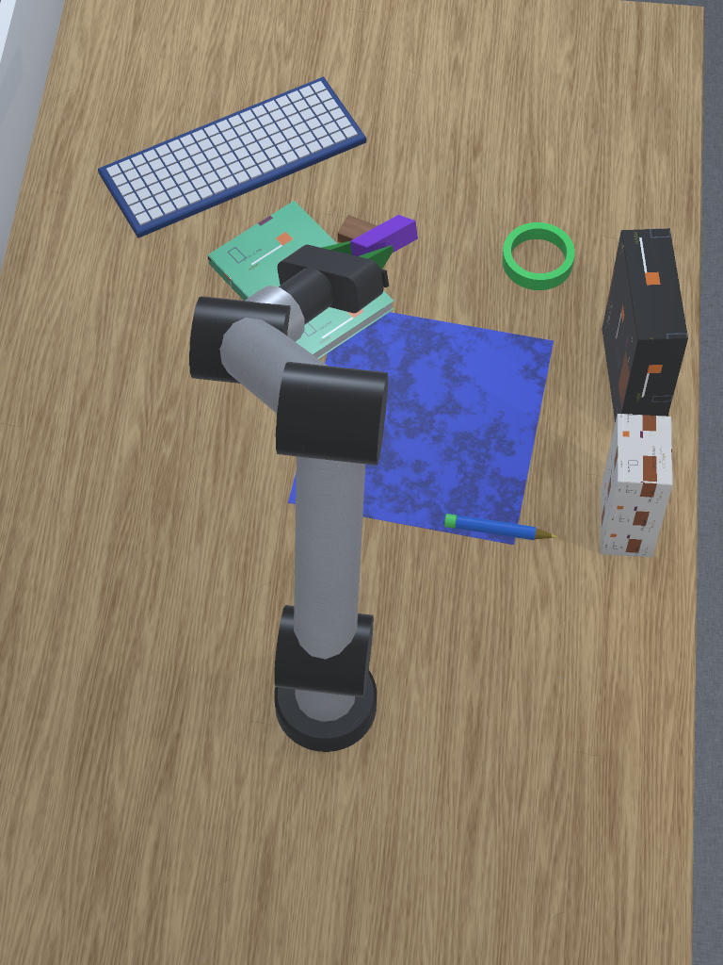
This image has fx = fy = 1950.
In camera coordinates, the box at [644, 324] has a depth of 2.35 m.
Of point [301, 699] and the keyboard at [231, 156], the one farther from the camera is the keyboard at [231, 156].
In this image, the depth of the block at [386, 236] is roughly 2.33 m.
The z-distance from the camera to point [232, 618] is 2.40 m.
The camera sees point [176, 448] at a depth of 2.52 m.
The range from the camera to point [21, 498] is 2.48 m.
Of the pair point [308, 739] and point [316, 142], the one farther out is point [316, 142].
